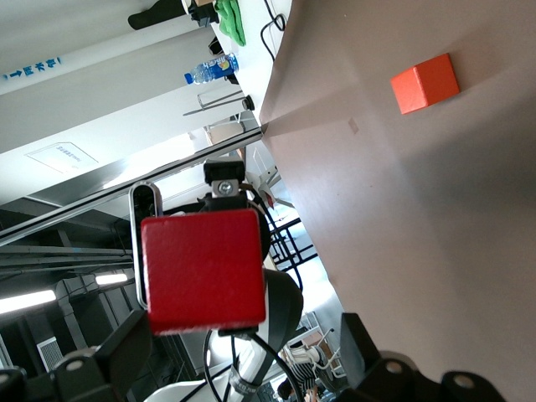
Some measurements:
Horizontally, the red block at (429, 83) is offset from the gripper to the right.
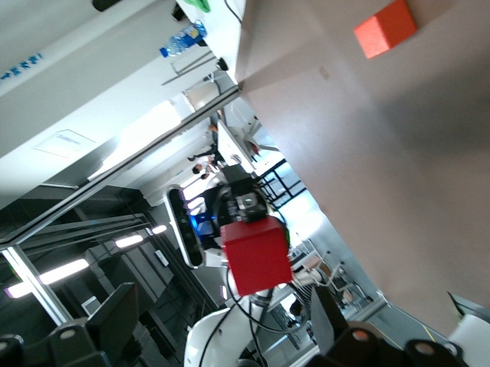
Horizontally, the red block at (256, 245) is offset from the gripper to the right.
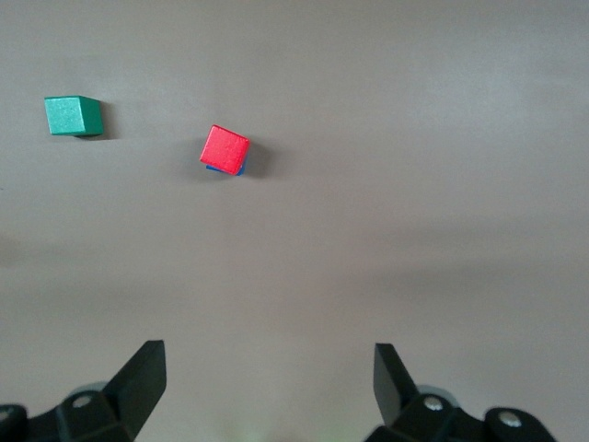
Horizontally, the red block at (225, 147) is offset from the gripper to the left.
